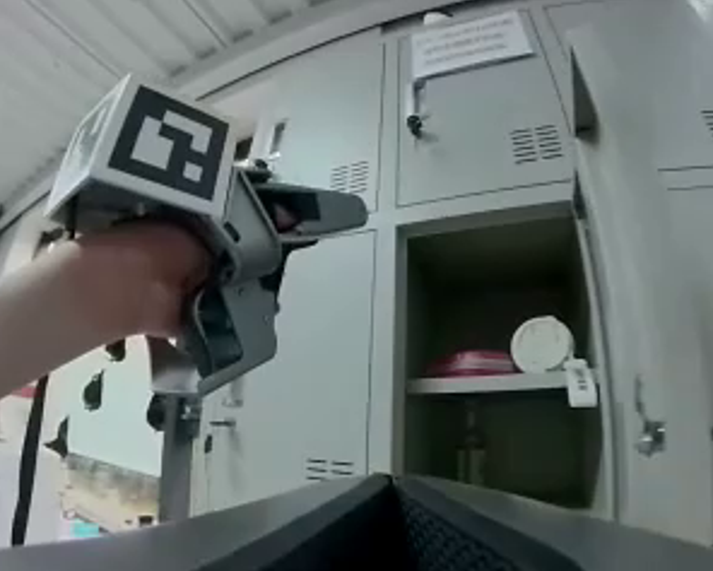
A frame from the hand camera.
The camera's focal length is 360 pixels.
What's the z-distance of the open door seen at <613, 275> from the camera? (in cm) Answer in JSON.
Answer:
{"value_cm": 23.6}
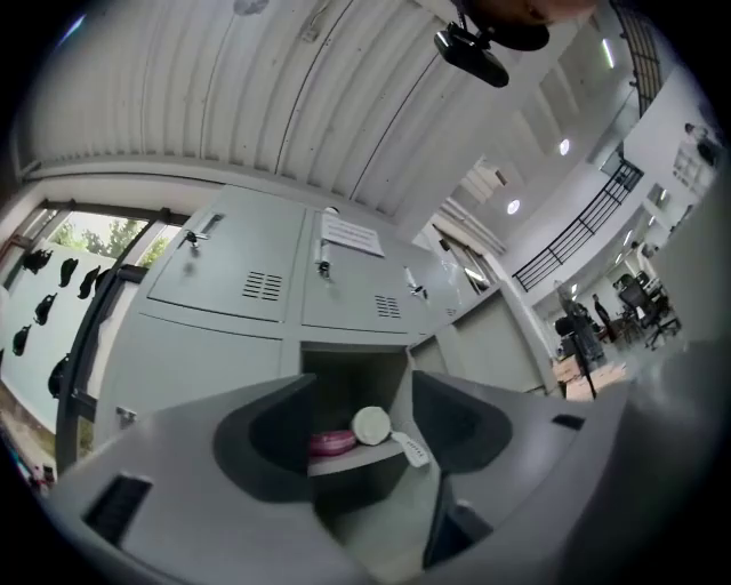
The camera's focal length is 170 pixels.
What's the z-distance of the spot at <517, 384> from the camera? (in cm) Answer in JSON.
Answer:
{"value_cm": 17.1}
